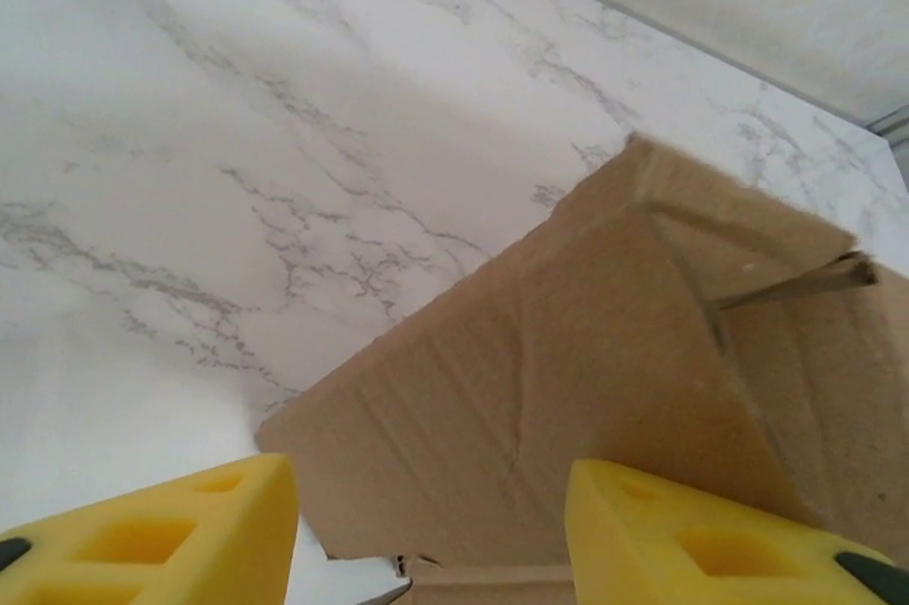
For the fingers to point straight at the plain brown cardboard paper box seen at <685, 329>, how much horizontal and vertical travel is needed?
right: 0.032 m / up: 0.033 m
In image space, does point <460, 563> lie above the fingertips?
no
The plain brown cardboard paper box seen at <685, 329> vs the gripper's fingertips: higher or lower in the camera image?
higher
